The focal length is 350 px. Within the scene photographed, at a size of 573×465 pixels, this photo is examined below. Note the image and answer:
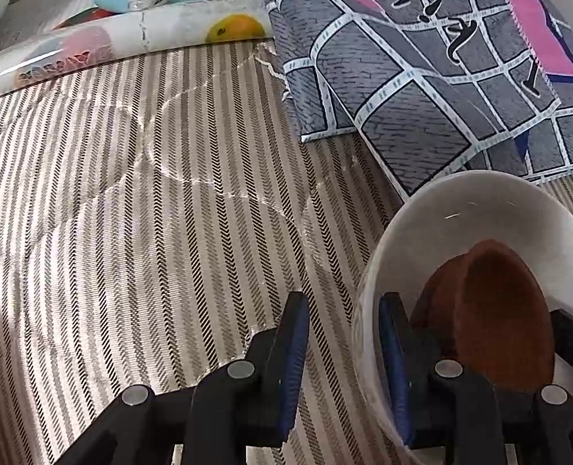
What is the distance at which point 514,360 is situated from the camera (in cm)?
10.7

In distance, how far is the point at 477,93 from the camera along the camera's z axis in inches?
6.75

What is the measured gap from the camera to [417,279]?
0.416 feet

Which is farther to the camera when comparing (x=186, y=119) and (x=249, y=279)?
(x=186, y=119)

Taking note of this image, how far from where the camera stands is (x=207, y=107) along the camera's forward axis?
0.192m

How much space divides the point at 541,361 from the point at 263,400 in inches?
4.36

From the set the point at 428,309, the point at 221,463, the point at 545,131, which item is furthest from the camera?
the point at 545,131

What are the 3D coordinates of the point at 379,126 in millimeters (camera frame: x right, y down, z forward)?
(38, -44, 137)

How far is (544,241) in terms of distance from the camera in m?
0.126

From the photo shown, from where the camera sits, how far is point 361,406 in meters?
0.137

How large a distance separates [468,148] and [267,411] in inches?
4.55

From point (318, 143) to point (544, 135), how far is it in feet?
0.540

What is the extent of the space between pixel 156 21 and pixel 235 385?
21.1 cm

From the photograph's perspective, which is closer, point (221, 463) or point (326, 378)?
point (221, 463)

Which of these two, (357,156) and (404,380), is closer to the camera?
(404,380)

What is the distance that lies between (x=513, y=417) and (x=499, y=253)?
0.076m

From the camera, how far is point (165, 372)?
13.7 centimetres

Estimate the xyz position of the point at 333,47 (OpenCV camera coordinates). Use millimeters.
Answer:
(19, -85, 144)

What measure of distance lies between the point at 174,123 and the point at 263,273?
0.100m

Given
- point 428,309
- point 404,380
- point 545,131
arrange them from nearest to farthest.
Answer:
1. point 404,380
2. point 428,309
3. point 545,131

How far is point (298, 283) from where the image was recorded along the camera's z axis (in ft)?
0.519

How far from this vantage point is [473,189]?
121 millimetres

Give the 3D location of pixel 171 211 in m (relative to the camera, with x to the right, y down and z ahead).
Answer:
(-0.057, -0.010, 0.166)
